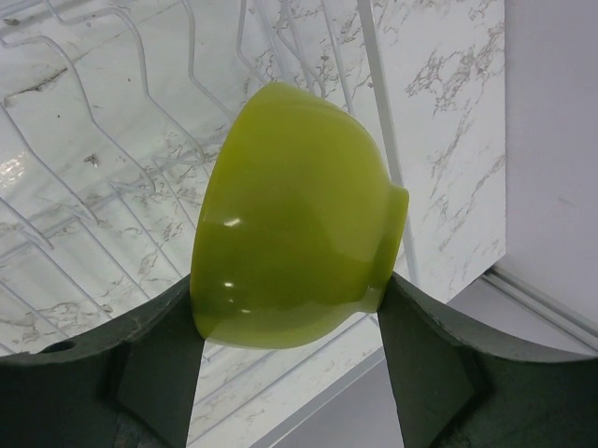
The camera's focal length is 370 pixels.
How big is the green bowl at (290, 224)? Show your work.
Actual size ≈ 8.6 cm
Edge pixels: (266, 348), (334, 106)
Apparent size = sqrt((334 - 266)^2 + (348 - 106)^2) = 251 px
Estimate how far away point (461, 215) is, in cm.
48.9
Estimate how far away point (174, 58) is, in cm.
24.5
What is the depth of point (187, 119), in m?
0.266
